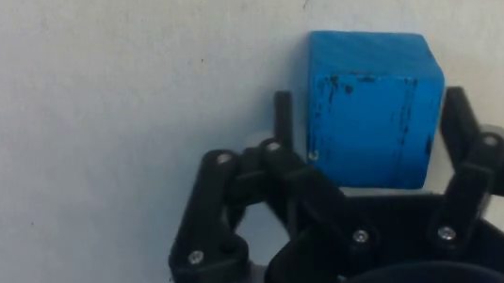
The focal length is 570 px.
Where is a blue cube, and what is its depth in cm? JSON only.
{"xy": [375, 109], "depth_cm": 21.5}
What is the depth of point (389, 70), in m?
0.214
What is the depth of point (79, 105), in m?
0.270
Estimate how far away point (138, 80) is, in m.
0.263
